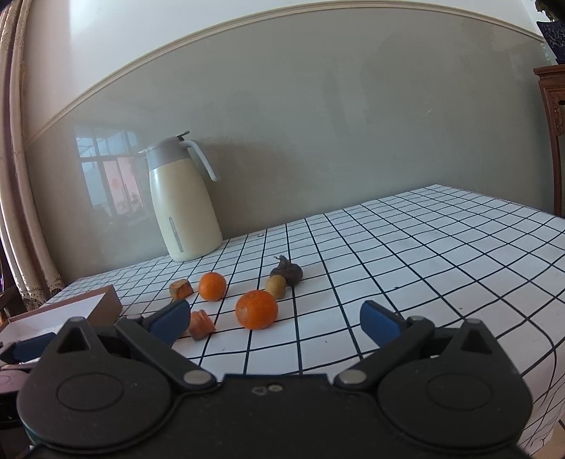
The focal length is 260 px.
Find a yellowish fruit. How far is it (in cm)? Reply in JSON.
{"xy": [275, 284], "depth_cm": 29.0}
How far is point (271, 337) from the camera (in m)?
0.233
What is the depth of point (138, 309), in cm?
36.5
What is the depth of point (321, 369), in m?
0.176
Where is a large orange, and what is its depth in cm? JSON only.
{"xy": [256, 308], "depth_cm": 23.9}
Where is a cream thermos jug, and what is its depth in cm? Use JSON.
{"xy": [185, 214], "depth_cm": 51.6}
